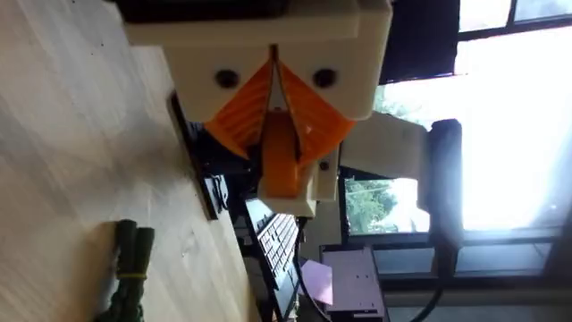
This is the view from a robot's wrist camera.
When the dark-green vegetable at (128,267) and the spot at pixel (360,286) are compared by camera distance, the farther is the spot at pixel (360,286).
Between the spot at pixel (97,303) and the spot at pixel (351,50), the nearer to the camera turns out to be the spot at pixel (351,50).
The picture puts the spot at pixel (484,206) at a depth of 3727 mm.
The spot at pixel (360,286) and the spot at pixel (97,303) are 2913 mm apart.
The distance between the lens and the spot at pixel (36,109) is 214 mm.
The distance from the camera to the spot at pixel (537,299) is 3628 mm.
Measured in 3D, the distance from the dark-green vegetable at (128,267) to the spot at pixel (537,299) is 4688 mm.
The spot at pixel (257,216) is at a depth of 790 mm.
